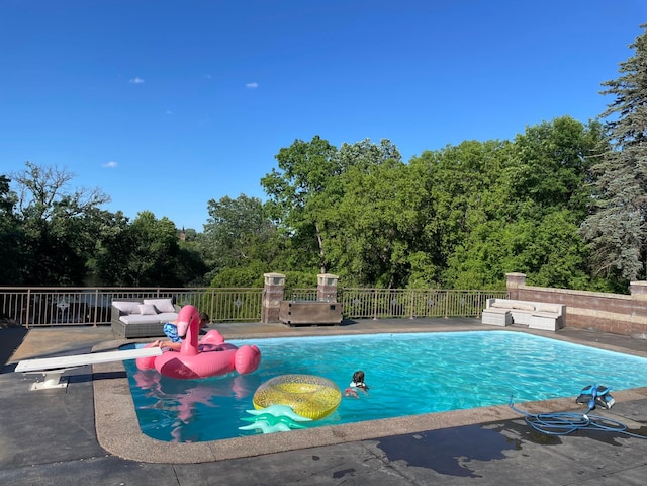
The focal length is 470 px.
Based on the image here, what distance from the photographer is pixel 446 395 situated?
870cm

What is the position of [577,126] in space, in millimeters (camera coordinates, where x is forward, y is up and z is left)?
(27203, 6825, -14862)

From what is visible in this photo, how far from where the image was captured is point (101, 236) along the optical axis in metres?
35.2

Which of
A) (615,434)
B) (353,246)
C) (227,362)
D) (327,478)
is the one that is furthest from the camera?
(353,246)

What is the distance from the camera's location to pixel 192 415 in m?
6.82

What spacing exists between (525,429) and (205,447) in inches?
147

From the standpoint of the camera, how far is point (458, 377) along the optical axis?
9938 mm

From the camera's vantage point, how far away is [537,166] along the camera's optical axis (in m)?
27.4

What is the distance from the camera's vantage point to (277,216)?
34.2 metres

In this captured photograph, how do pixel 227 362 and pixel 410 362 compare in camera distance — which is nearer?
pixel 227 362

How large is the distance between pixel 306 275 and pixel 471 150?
13.7 m

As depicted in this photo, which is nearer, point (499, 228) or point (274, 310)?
point (274, 310)

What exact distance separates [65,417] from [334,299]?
992 centimetres

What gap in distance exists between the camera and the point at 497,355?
478 inches

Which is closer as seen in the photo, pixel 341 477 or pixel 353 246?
pixel 341 477

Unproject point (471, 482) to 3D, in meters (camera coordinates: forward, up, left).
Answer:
(4.10, -2.11, -1.31)

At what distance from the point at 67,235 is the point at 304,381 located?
3007 centimetres

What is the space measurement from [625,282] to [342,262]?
590 inches

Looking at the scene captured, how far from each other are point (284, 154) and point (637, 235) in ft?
73.2

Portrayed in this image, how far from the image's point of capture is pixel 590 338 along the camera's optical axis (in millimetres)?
13828

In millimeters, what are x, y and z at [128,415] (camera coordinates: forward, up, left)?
(5508, -2040, 2303)

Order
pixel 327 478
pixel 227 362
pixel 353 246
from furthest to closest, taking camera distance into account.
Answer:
pixel 353 246 > pixel 227 362 > pixel 327 478

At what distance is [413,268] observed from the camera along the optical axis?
1022 inches
